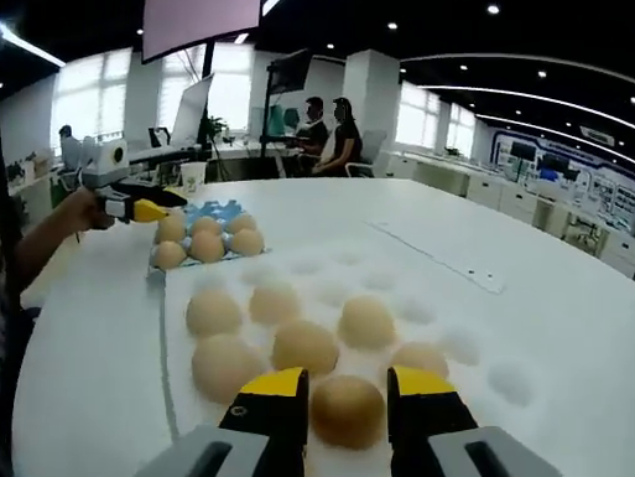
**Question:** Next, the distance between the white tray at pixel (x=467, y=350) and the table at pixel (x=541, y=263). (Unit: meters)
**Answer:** 0.41 meters

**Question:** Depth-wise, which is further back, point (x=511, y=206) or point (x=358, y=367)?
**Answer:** Point (x=511, y=206)

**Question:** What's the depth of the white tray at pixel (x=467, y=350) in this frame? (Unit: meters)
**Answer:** 0.16 meters

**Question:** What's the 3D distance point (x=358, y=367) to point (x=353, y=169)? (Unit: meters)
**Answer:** 2.30 meters

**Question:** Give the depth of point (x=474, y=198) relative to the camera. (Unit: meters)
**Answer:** 2.35 meters

